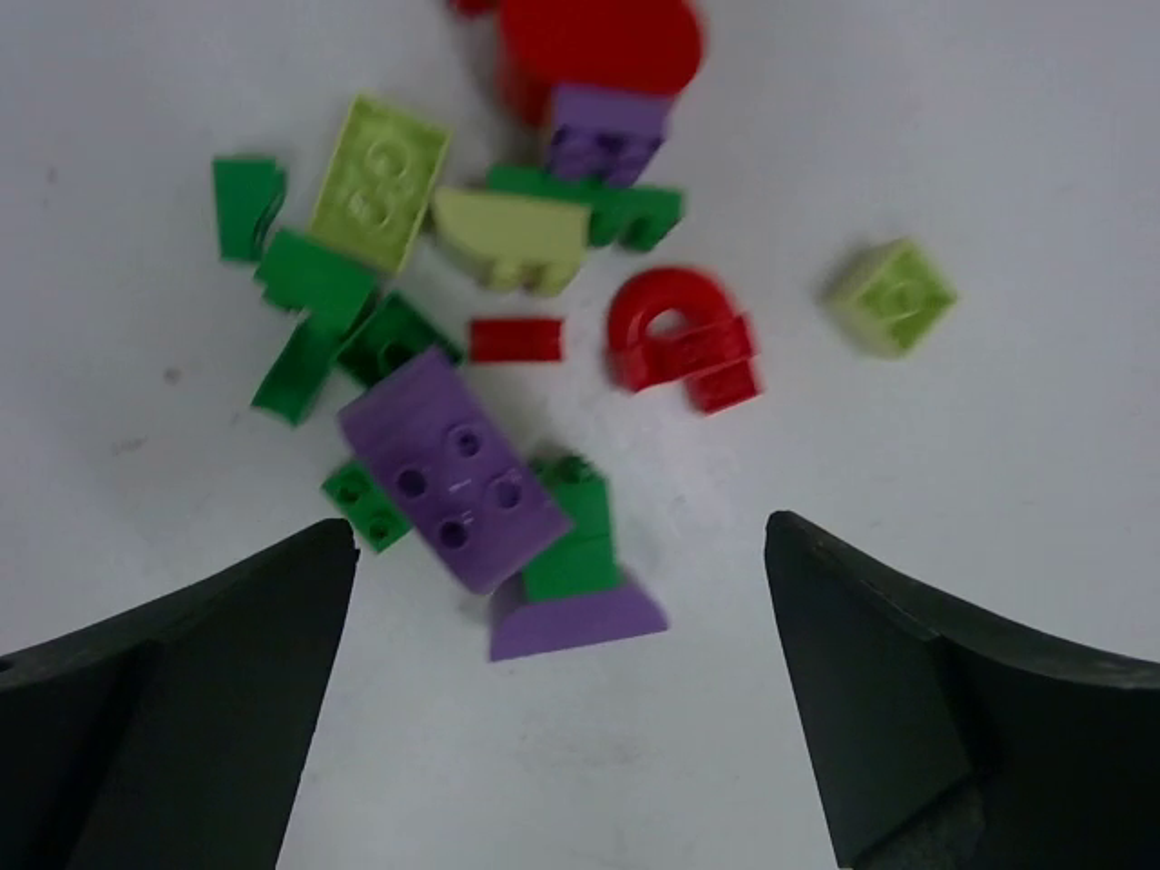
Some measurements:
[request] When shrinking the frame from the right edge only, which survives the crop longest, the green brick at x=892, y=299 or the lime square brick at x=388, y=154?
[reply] the lime square brick
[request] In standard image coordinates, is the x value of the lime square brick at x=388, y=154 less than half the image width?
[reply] yes
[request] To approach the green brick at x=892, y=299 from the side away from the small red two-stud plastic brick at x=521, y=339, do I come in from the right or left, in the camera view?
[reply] right
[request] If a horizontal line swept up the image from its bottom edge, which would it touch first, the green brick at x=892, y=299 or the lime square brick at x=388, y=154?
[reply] the green brick
